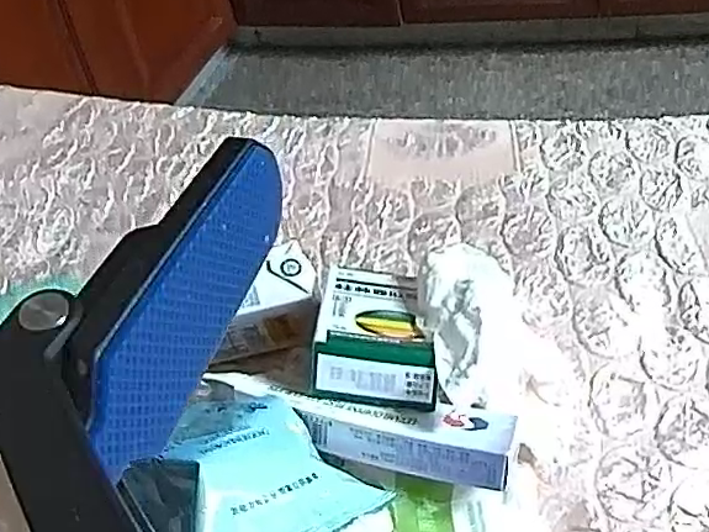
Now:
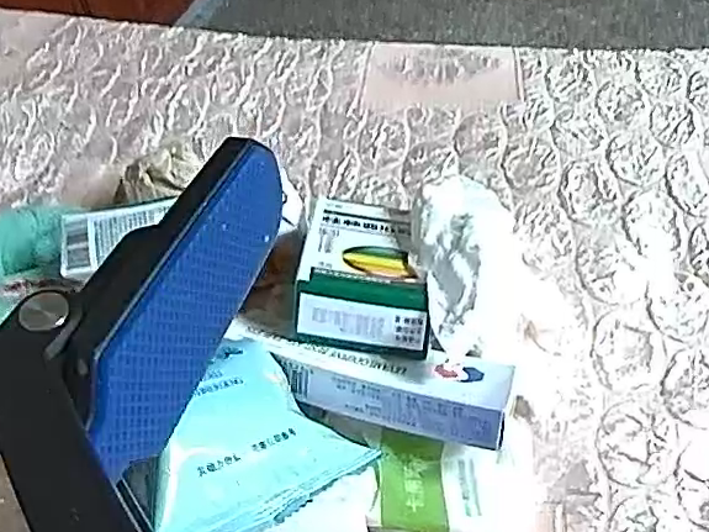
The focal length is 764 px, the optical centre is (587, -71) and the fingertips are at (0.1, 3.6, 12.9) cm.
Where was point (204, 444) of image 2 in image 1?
[236, 487]
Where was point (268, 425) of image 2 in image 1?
[292, 470]
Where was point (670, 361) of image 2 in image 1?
[662, 407]
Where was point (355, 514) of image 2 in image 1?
out of view
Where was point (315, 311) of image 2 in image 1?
[331, 370]
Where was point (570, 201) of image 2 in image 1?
[566, 264]
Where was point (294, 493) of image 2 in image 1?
[317, 530]
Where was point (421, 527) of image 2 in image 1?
out of view
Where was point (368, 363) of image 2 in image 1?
[381, 415]
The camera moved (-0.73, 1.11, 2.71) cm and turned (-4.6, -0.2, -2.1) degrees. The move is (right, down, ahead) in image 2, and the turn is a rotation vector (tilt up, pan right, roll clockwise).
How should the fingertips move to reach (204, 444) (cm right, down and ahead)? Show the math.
In image 1: (236, 487)
Lens distortion: too large to triangulate
Estimated depth ≈ 16.9 cm
Right of the camera ≈ -11.6 cm
Down from the camera ≈ 15.5 cm
From the fingertips = (right, down, depth) − fingertips = (-11.6, 15.5, 16.9) − (0.1, 3.6, 12.9) = (-11.7, 11.9, 4.0) cm
Between the fingers? no
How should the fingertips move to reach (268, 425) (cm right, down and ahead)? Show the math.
In image 1: (292, 470)
Lens distortion: too large to triangulate
Estimated depth ≈ 18.6 cm
Right of the camera ≈ -10.0 cm
Down from the camera ≈ 15.5 cm
From the fingertips = (right, down, depth) − fingertips = (-10.0, 15.5, 18.6) − (0.1, 3.6, 12.9) = (-10.1, 11.9, 5.7) cm
Between the fingers? no
